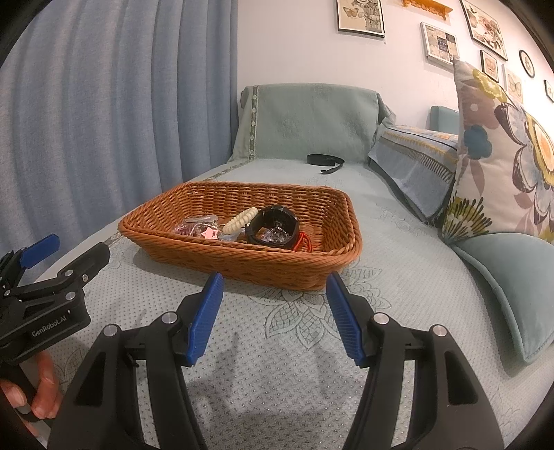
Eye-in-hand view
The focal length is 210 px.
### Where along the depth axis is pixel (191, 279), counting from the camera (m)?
0.232 m from the camera.

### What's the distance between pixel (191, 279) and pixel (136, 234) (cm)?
They're about 8.3 cm apart.

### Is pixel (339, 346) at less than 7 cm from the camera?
No.

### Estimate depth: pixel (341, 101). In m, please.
It's roughly 0.965 m from the lens.

